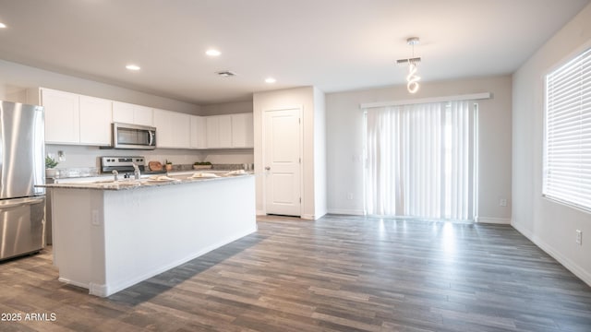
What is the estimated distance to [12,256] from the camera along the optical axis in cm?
352

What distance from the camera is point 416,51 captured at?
3830mm

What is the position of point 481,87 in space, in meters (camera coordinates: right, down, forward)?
(3.20, -1.36, 5.20)

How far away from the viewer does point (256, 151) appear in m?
6.16

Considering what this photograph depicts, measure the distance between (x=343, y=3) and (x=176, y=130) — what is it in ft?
15.5

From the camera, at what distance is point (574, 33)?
2.98m

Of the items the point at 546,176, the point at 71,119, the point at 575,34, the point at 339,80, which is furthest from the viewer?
the point at 339,80

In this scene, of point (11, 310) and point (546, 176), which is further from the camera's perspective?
point (546, 176)

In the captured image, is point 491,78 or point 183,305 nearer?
point 183,305

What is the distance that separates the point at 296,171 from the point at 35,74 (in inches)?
168

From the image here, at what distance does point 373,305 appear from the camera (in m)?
2.37

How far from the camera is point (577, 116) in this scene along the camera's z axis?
119 inches

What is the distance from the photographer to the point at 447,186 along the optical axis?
5402mm

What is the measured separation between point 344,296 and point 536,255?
254 cm

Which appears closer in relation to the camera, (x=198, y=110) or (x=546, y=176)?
(x=546, y=176)

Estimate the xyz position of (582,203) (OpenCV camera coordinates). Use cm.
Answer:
(278, 36, 293)

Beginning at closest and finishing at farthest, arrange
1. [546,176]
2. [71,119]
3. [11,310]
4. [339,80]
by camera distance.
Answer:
[11,310] < [546,176] < [71,119] < [339,80]

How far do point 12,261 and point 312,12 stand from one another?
4.33m

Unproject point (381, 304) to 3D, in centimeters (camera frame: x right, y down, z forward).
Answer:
(68, 109, 238)

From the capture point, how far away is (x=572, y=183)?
3115mm

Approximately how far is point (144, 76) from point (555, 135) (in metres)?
5.62

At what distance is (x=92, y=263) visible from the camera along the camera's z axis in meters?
2.65

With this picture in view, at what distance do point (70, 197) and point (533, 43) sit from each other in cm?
527
